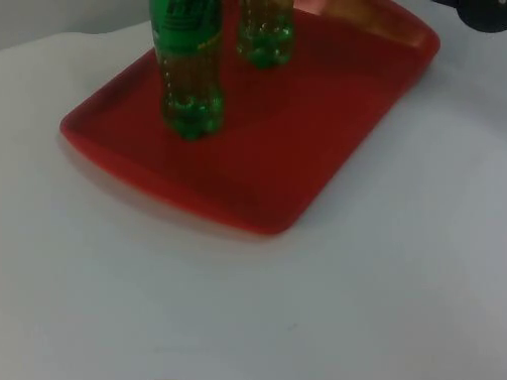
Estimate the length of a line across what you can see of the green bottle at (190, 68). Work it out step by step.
Physical span ≈ 5.2 cm
Edges: (160, 69), (219, 68)
Span in pixels = √((219 − 160)² + (69 − 68)²) = 59 px
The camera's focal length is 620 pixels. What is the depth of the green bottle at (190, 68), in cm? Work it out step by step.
Distance from the camera = focal length × physical span / span in pixels = 620 × 5.2 / 59 = 54.6 cm
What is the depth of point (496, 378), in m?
0.430
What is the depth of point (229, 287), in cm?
48.6
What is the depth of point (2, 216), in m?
0.545
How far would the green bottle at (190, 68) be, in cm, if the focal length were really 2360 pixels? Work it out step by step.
Distance from the camera = focal length × physical span / span in pixels = 2360 × 5.2 / 59 = 208.0 cm
